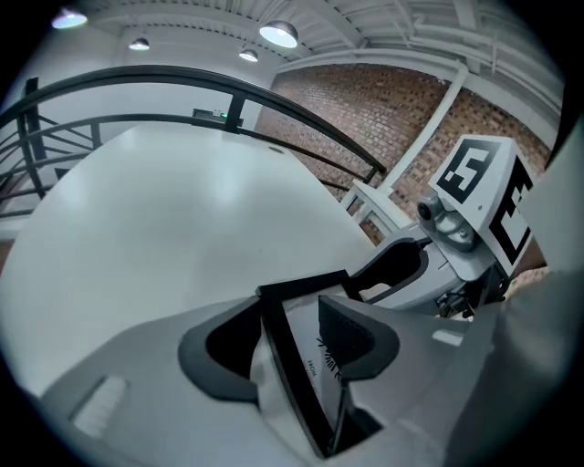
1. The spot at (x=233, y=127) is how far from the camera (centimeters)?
I'd estimate 55.3 cm.
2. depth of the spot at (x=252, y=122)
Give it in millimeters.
Roughly 4194 mm.
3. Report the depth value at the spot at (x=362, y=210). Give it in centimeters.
Depth: 140.3 cm.
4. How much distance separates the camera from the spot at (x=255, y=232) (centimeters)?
Close to 16.7 cm.
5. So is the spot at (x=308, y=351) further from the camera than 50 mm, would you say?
yes
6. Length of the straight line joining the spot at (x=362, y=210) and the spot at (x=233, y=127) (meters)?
Just about 1.390 m.
